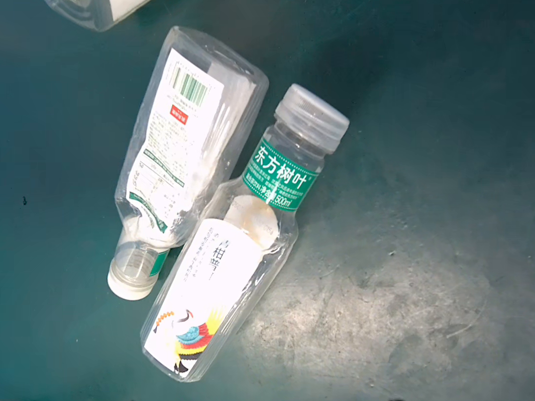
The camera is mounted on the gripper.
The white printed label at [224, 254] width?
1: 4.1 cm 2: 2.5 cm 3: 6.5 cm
1
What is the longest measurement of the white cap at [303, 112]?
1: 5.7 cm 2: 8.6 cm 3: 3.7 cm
3
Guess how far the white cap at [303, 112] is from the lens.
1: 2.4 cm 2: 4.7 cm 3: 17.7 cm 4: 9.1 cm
3
